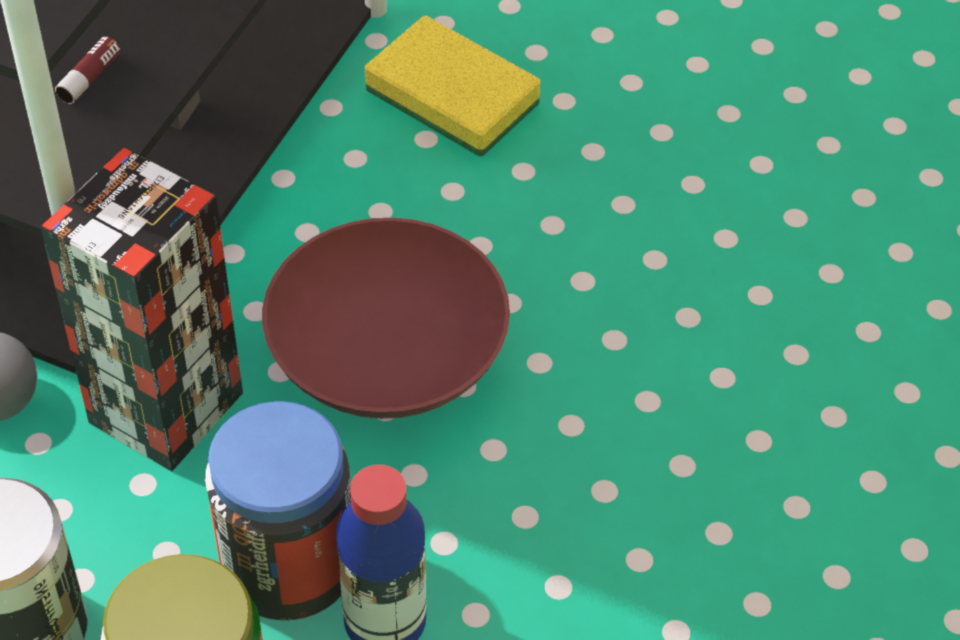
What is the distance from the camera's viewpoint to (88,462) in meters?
1.261

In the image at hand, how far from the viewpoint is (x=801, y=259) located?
136.9 centimetres

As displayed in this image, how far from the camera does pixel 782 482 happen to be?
1.257 metres

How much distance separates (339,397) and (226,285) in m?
0.119

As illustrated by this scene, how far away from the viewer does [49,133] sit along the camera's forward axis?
1102mm

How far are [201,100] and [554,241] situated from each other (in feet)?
0.913

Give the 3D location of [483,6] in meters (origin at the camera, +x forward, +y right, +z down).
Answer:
(1.519, 0.003, -0.236)

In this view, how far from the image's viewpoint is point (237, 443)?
112.5 centimetres

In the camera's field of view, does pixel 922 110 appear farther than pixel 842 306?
Yes

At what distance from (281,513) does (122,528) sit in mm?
171

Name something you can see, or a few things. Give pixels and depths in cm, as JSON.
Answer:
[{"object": "battery", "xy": [87, 70], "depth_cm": 125.3}, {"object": "box", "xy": [146, 306], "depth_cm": 113.3}]

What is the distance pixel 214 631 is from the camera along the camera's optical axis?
1077 millimetres

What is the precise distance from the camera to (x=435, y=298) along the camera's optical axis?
1333 mm

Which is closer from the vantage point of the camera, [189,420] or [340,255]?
[189,420]

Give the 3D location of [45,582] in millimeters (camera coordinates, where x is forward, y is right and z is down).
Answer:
(1101, -237, 143)

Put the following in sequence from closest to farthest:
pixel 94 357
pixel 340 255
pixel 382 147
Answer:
pixel 94 357 → pixel 340 255 → pixel 382 147

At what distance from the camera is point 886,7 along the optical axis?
4.996 feet

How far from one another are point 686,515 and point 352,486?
252 mm
